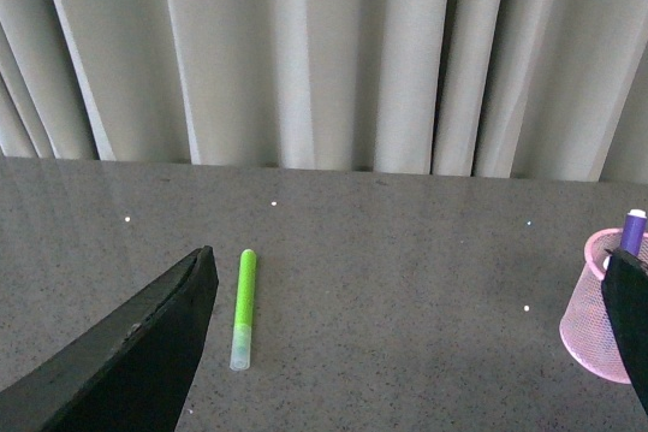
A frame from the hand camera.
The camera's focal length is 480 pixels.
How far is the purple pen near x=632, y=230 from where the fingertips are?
14.2 inches
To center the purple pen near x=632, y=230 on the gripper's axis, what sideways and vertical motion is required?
8.4 inches right, 6.8 inches down
